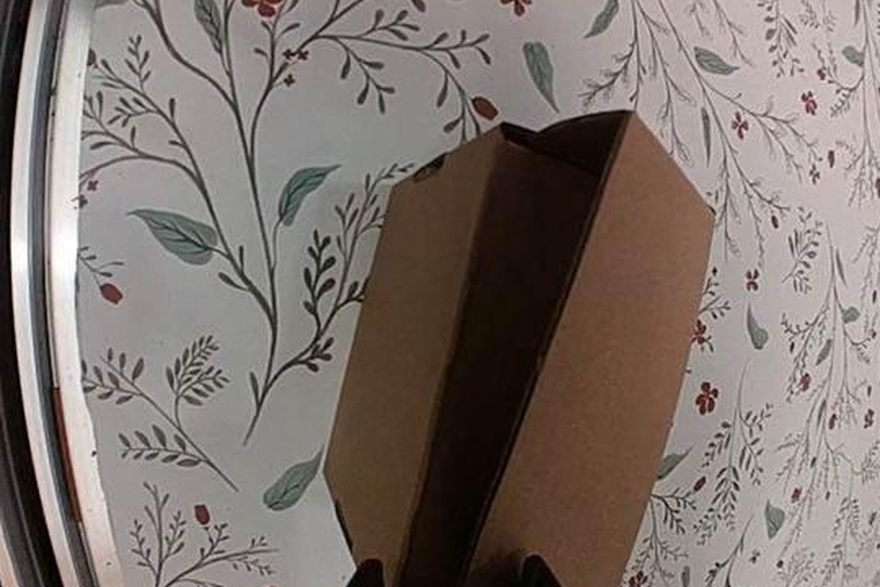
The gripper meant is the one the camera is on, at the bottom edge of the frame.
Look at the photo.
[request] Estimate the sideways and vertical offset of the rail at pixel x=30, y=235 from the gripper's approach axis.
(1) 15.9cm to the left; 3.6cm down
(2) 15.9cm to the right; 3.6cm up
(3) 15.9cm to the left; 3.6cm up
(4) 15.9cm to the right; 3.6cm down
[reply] 3
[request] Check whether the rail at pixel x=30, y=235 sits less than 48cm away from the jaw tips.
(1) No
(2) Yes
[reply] 2
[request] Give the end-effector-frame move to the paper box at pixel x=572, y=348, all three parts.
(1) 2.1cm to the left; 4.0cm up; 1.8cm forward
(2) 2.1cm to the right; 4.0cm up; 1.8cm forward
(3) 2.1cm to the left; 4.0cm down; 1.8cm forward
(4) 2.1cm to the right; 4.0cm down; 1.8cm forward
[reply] 2
